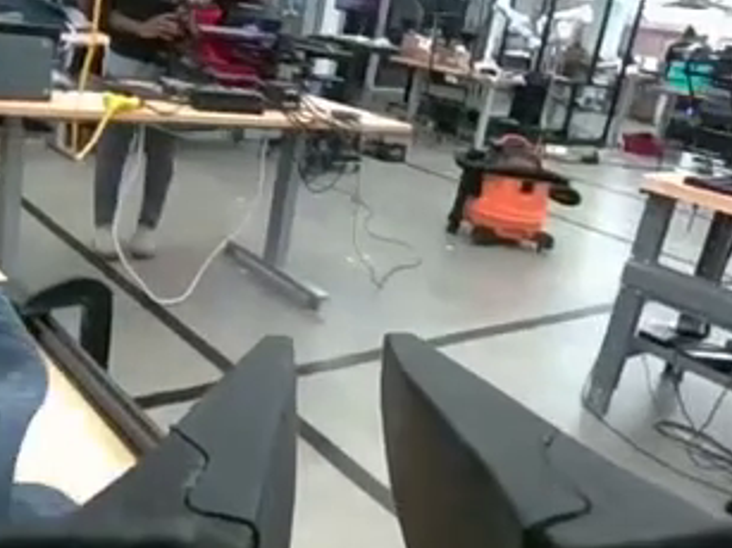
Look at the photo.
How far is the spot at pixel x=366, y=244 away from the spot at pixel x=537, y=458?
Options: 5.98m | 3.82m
3.82m
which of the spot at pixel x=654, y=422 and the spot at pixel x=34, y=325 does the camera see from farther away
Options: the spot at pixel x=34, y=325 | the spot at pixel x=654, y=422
the spot at pixel x=654, y=422
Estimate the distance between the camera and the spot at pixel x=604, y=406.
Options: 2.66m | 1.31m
2.66m
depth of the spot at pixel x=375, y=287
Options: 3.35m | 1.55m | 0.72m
3.35m
